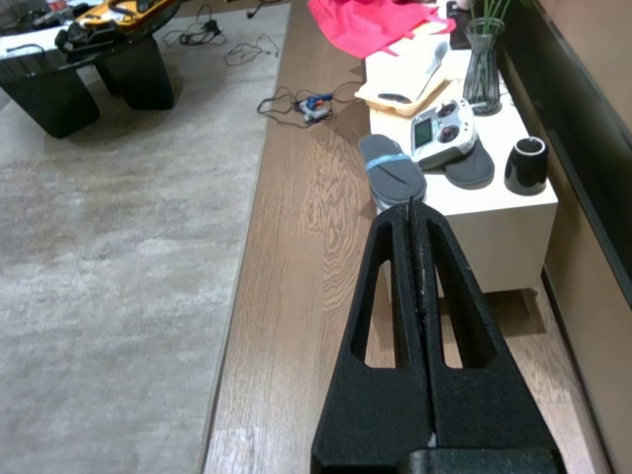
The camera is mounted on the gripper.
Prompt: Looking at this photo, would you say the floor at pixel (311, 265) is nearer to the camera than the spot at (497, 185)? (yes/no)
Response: no

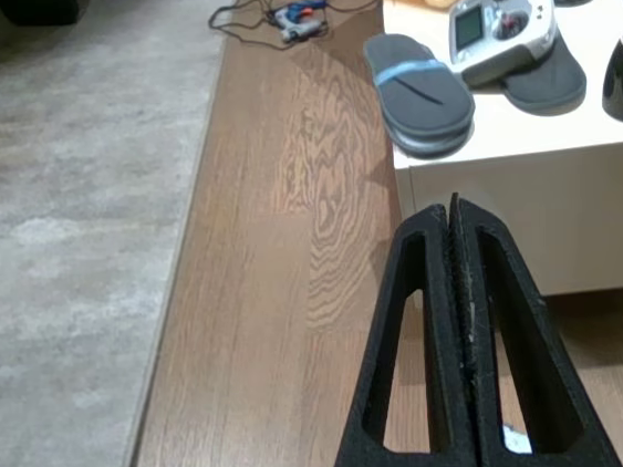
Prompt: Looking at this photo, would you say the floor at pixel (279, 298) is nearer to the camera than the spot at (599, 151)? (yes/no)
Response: no

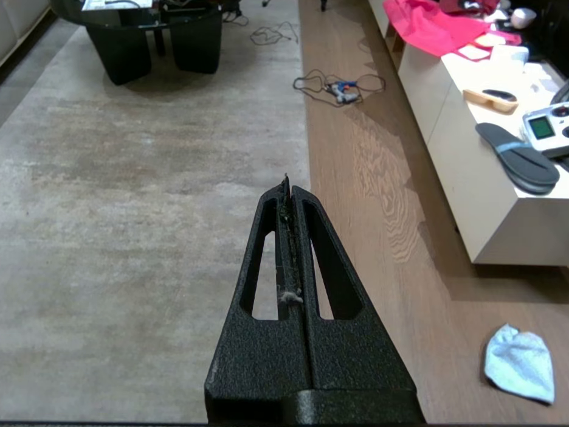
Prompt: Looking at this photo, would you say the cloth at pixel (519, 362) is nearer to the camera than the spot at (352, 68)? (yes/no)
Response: yes

